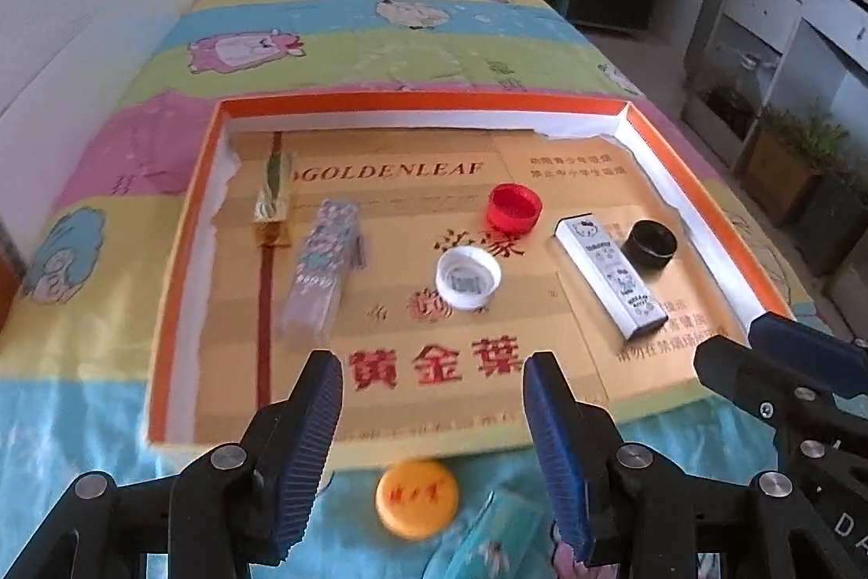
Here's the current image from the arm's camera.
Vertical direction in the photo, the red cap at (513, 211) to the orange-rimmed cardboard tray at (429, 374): down.
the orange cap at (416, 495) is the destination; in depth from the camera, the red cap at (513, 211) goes closer
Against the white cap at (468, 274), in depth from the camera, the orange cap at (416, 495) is closer.
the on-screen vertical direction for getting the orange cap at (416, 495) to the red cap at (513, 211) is up
